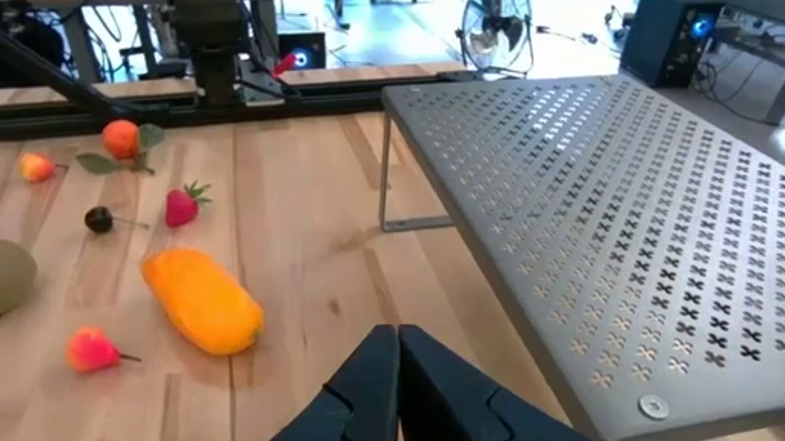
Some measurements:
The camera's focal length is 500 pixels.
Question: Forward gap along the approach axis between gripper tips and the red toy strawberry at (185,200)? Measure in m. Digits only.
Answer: 0.369

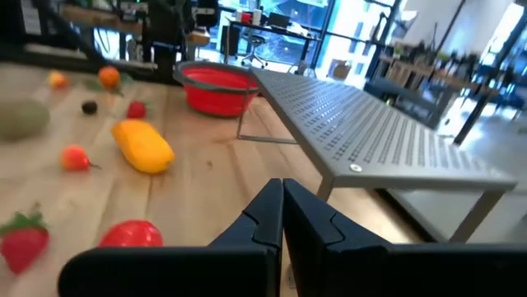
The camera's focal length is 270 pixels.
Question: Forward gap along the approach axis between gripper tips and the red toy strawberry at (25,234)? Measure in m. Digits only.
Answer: 0.085

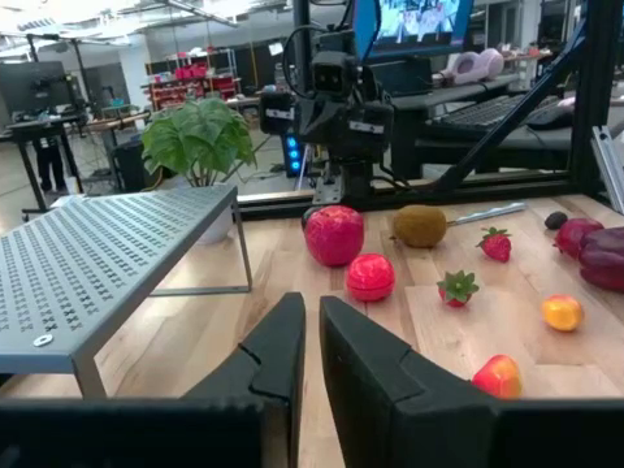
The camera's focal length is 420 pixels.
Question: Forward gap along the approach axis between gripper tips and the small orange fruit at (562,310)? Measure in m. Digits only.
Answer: 0.178

